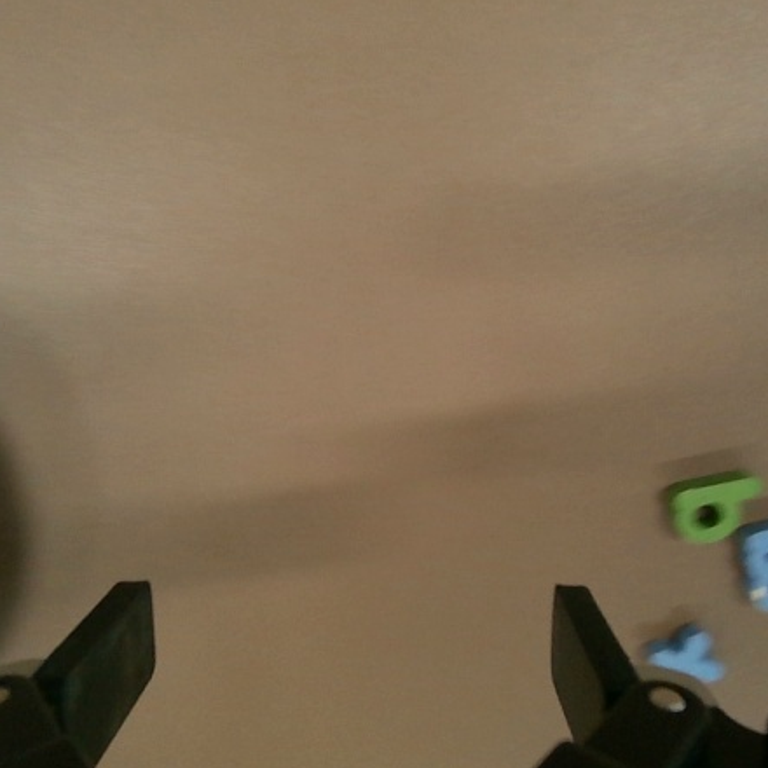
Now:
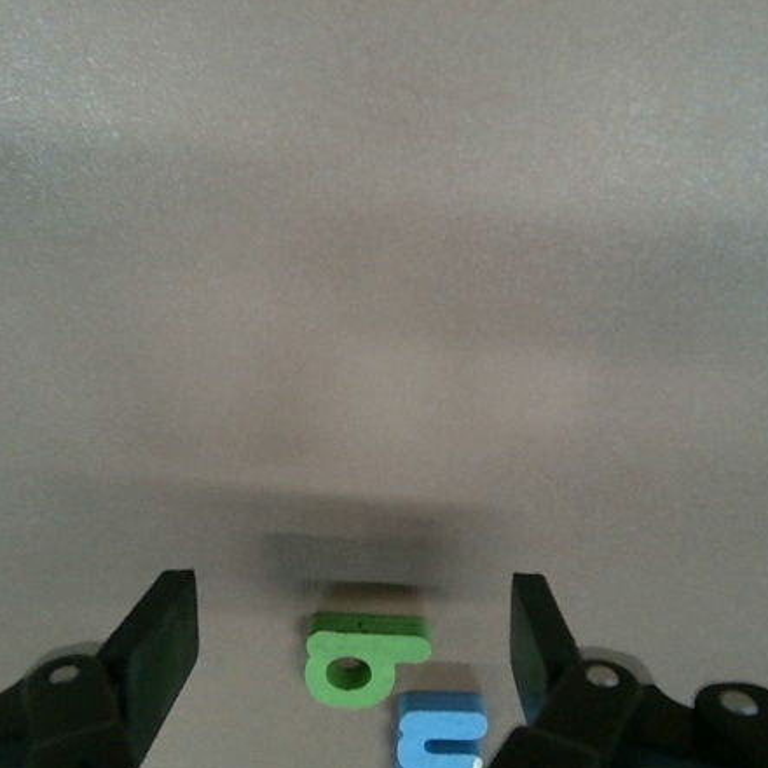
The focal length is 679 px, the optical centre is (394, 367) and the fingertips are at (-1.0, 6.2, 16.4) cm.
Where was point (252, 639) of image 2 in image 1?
[621, 519]
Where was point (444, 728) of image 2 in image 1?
out of view
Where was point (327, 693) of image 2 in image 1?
[694, 536]
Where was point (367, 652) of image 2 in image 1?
[719, 497]
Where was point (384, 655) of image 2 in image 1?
[731, 496]
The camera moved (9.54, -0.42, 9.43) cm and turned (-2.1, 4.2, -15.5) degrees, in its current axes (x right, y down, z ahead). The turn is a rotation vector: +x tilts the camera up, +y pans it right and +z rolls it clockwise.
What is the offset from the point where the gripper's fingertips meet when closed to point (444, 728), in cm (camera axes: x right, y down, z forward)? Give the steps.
In image 1: out of view, so can't triangulate
Depth by eye ≈ 18.2 cm
Right of the camera = (x - centre x) * depth / focal length = (444 - 394) * 18.2 / 679 = 1.3 cm
Down from the camera = (y - centre y) * depth / focal length = (728 - 367) * 18.2 / 679 = 9.7 cm
Offset = (right, down, depth) - fingertips = (1.3, 9.7, 18.2) - (-1.0, 6.2, 16.4) = (2.3, 3.5, 1.8) cm
Between the fingers? no
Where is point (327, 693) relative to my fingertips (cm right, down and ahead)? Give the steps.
In image 1: (694, 536)
Lens distortion: small
With the camera's turn undone = (694, 536) rotated by (2.1, -4.2, 15.5) degrees = (584, 571)
Disparity in x = 584 - 327 = 257 px
Pixels from centre = 584 - 394 = 190 px
Depth = (focal length * move right - pixels from centre * move ahead) / disparity = (679 * 9.54 - 190 * 9.43) / 257 = (6477.66 - 1791.7) / 257 = 4685.96 / 257 = 18.2 cm
Right of the camera = (x - centre x) * depth / focal length = (327 - 394) * 18.2 / 679 = -1.8 cm
Down from the camera = (y - centre y) * depth / focal length = (693 - 367) * 18.2 / 679 = 8.7 cm
Offset = (right, down, depth) - fingertips = (-1.8, 8.7, 18.2) - (-1.0, 6.2, 16.4) = (-0.8, 2.5, 1.8) cm
Between the fingers? no
